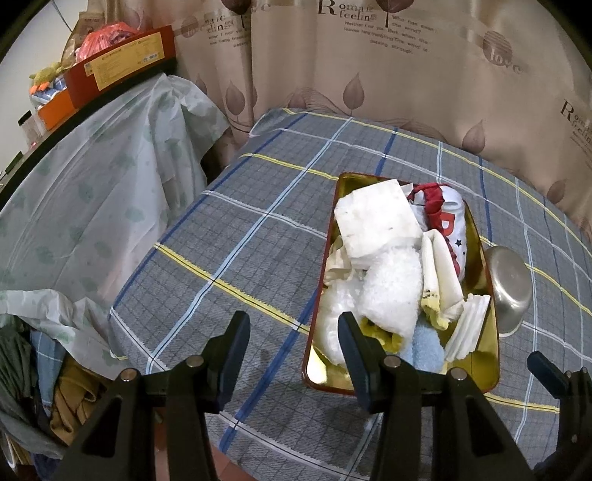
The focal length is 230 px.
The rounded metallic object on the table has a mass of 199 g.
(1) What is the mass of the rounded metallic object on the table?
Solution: 199 g
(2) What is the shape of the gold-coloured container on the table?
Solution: Rectangular
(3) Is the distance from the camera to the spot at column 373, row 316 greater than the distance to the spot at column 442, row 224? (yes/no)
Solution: No
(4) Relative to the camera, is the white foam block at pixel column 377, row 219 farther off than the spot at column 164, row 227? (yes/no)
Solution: No
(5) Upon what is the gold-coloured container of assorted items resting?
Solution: It is resting on a table covered with a grey cloth.
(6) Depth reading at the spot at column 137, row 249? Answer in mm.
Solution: 582
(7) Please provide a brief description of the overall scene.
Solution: A table covered with a patterned cloth holds a container filled with assorted soft-looking items, with a rounded metallic object beside it. A beige curtain-like sheet printed with leaves and lettering hangs behind the table. Black gripper fingers are visible in the foreground, and further items and fabrics are gathered on the left.
